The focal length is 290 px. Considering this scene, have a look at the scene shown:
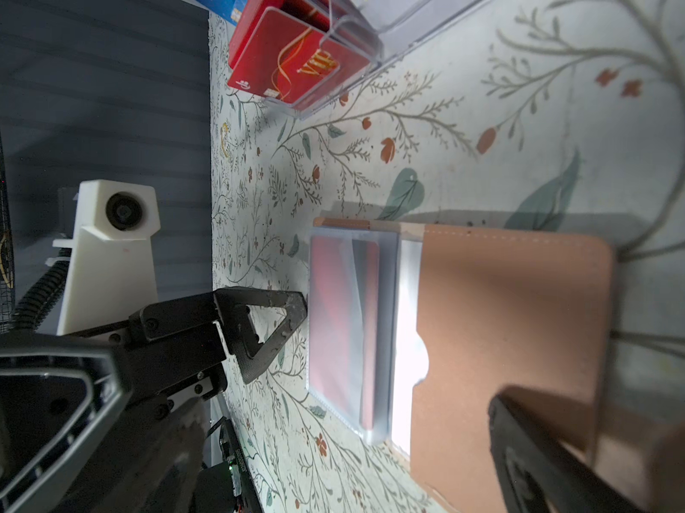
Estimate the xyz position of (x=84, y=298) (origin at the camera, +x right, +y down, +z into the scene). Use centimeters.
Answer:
(-14.5, 2.2, 16.6)

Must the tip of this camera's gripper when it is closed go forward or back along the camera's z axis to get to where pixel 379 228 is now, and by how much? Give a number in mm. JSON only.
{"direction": "forward", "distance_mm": 53}

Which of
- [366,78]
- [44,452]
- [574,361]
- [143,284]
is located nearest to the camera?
[574,361]

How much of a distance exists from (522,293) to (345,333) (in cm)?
8.7

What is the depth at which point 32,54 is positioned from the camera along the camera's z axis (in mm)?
474

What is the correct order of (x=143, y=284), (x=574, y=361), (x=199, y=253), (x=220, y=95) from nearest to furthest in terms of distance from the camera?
1. (x=574, y=361)
2. (x=143, y=284)
3. (x=220, y=95)
4. (x=199, y=253)

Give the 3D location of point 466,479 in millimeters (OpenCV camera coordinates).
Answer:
(45, 75, 104)

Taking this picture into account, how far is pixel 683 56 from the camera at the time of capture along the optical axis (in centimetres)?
6.0

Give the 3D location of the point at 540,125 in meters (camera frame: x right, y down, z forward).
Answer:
(0.060, -0.037, 0.084)

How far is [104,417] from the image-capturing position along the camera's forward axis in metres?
0.093

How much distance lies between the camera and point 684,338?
0.205 feet

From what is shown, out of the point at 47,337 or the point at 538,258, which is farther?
the point at 47,337

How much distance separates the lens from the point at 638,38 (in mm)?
66

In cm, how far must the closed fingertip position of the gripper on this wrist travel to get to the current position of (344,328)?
5.5

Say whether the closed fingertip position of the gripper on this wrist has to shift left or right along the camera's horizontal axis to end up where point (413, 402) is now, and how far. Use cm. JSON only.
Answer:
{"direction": "right", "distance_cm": 2.9}

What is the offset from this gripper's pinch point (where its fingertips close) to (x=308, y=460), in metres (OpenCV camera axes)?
(-0.028, 0.107, 0.143)

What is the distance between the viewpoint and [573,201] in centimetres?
7.8

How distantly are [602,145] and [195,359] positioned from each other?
0.737ft

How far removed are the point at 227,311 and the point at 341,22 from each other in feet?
0.587

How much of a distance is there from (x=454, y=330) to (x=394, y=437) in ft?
0.212

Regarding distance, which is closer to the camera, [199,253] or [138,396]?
[138,396]

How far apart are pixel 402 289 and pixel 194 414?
84 mm

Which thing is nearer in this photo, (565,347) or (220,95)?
(565,347)

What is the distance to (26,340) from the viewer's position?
10.6cm

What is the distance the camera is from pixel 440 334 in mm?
108

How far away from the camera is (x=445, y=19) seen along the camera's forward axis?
108mm

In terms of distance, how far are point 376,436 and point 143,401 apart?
125 mm
